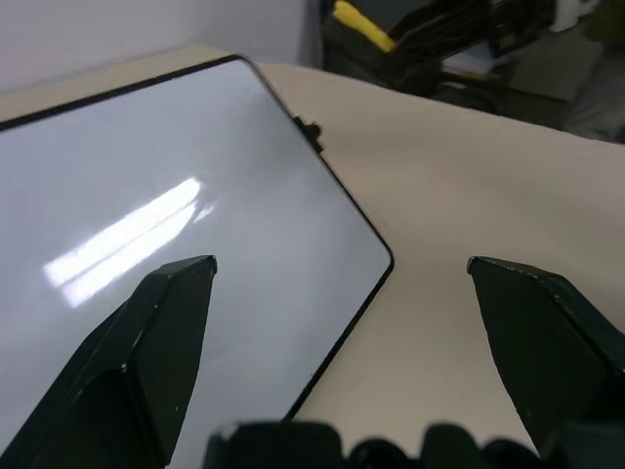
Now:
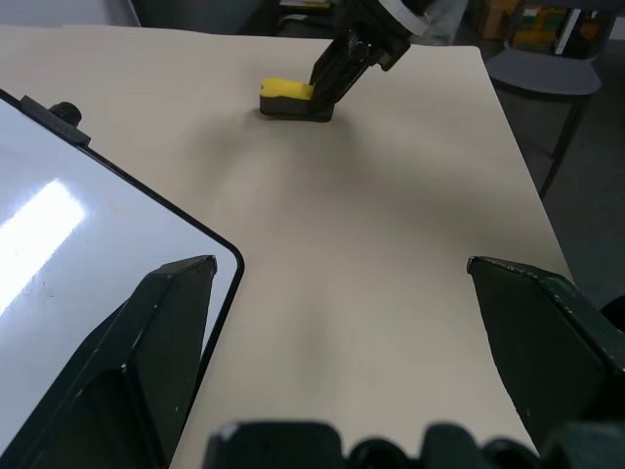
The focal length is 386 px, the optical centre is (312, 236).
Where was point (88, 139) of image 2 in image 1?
[321, 149]
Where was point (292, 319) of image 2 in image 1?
[417, 314]
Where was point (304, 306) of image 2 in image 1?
[428, 308]
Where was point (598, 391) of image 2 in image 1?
on the gripper
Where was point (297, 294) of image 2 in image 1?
[424, 298]
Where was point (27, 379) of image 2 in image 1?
[271, 276]
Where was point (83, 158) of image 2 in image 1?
[318, 159]
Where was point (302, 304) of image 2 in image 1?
[427, 306]
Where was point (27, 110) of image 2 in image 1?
[297, 122]
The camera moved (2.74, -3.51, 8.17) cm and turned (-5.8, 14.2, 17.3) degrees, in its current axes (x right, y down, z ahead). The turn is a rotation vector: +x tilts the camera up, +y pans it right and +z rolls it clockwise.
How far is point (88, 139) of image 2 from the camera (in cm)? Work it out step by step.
Same point in image 1: (321, 149)
Lens distortion: small
With the camera's turn undone = (321, 149) rotated by (5.8, -14.2, -17.3) degrees = (190, 120)
Parallax in x = 190 - 88 = 102 px
Pixels from centre = 190 - 312 = -122 px
Depth = (focal length * move right - pixels from centre * move ahead) / parallax = (386 * 2.74 - (-122) * 8.17) / 102 = (1057.64 - (-996.74)) / 102 = 2054.38 / 102 = 20.1 cm
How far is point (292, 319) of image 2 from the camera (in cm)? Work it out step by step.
Same point in image 1: (417, 314)
Lens distortion: small
With the camera's turn undone = (417, 314) rotated by (5.8, -14.2, -17.3) degrees = (331, 253)
Parallax in y = 253 - 319 = -66 px
Pixels from centre = 253 - 236 = 17 px
Depth = (focal length * move down - pixels from centre * move ahead) / parallax = (386 * (-3.51) - 17 * 8.17) / (-66) = (-1354.86 - 138.89) / (-66) = -1493.75 / (-66) = 22.6 cm
